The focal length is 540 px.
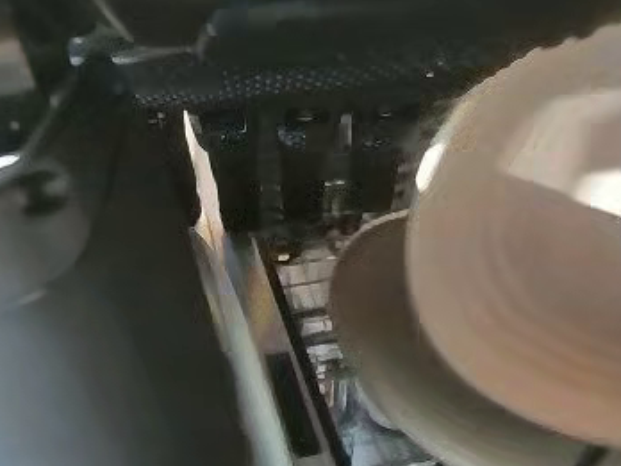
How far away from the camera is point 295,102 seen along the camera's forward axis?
0.306 feet

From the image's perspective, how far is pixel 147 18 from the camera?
0.056 meters

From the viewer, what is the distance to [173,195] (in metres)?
0.060

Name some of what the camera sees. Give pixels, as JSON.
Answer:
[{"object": "pale plate", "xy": [605, 315]}]

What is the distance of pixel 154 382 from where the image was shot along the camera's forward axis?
57 mm

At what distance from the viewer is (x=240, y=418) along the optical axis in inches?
2.70

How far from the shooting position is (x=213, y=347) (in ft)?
0.209

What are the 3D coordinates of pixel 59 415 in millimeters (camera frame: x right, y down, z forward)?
(-28, 20, 55)

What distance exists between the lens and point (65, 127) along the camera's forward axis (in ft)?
0.163

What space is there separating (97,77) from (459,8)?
1.45 inches

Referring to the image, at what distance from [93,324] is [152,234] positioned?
0.011 metres

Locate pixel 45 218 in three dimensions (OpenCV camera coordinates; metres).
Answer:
(-0.025, -0.001, 0.048)

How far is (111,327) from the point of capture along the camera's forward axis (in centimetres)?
5.4
